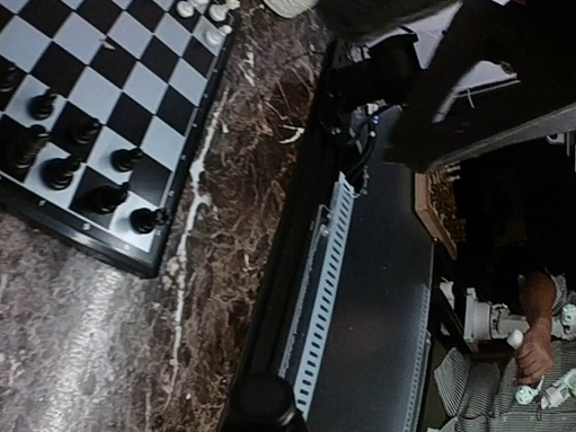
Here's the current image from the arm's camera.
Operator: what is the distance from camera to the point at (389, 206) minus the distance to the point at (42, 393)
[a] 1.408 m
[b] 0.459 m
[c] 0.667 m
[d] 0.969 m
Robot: [b] 0.459 m
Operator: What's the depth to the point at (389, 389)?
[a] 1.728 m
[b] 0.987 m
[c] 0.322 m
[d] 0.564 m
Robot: [d] 0.564 m
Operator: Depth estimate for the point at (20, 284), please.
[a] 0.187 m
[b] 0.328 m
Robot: [a] 0.187 m
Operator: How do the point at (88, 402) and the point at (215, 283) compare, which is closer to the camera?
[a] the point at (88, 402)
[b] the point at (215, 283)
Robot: [a] the point at (88, 402)
